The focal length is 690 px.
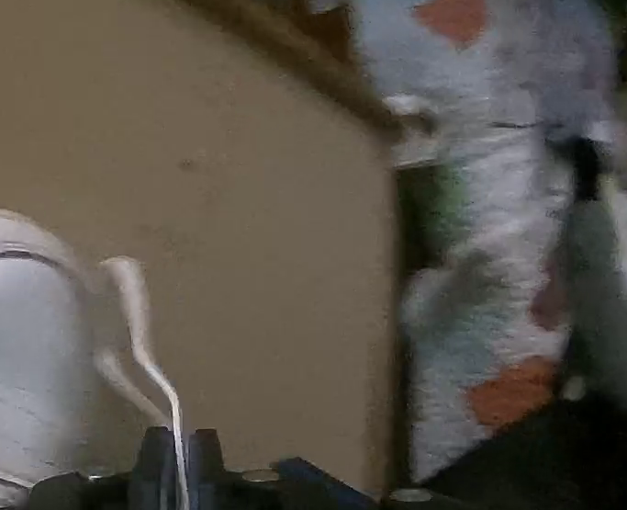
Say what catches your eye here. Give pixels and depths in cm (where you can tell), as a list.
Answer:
- white lace [146,352]
- patterned blanket [443,11]: 74.3 cm

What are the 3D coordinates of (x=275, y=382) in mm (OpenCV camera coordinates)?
(-15, 51, 274)

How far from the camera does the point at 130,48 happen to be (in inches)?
9.48

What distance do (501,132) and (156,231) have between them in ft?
1.925

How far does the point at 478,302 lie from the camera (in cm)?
72.8

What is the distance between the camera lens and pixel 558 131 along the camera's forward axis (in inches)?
34.09

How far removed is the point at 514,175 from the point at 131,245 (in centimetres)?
59.0

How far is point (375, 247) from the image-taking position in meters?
0.349

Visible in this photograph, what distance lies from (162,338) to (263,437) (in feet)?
0.205

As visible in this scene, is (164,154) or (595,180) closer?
(164,154)

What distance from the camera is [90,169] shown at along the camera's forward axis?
0.717ft

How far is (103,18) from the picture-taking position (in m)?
0.233

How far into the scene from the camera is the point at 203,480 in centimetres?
10.8

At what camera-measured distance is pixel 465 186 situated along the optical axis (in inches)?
29.30

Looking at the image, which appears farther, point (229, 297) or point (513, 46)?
point (513, 46)

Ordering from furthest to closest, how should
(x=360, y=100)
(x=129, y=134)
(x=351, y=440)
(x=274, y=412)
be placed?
(x=360, y=100) > (x=351, y=440) > (x=274, y=412) > (x=129, y=134)

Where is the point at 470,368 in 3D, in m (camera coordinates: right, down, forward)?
(0.173, 0.121, 0.733)

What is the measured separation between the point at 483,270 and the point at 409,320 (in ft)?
0.326
